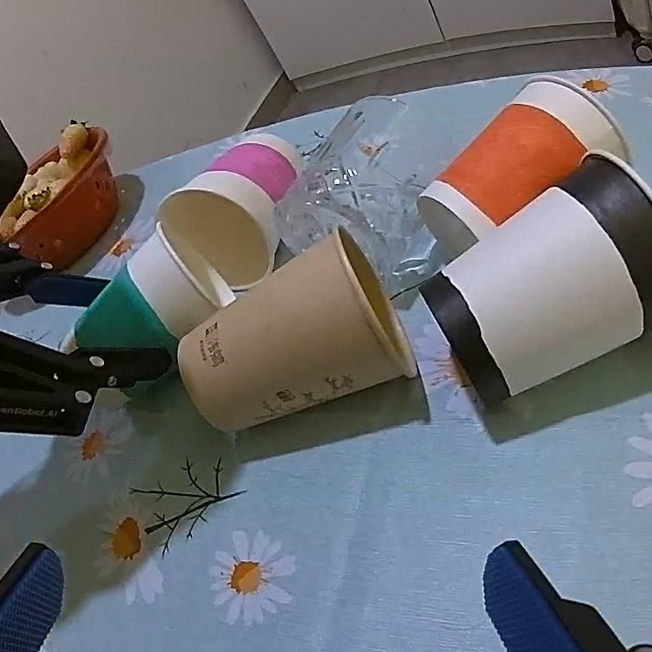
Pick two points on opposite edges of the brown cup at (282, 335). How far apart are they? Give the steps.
Actual span ≈ 5.4 cm
Endpoints: (256, 284), (318, 403)
Span in pixels = √((318 - 256)² + (403 - 284)²) = 134 px
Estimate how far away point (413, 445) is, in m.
0.21
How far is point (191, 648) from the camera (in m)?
0.21
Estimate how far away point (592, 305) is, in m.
0.15
